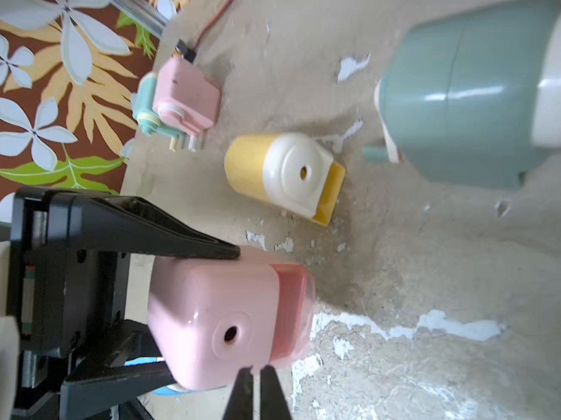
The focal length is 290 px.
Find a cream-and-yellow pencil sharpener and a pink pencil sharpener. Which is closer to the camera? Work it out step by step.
Cream-and-yellow pencil sharpener: pixel (281, 169), depth ≈ 18.0 cm
Pink pencil sharpener: pixel (188, 96), depth ≈ 38.4 cm
Depths: 18.0 < 38.4
Closer: cream-and-yellow pencil sharpener
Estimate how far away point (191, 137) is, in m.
0.42
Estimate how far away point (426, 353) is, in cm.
17.2
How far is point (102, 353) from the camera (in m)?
0.16
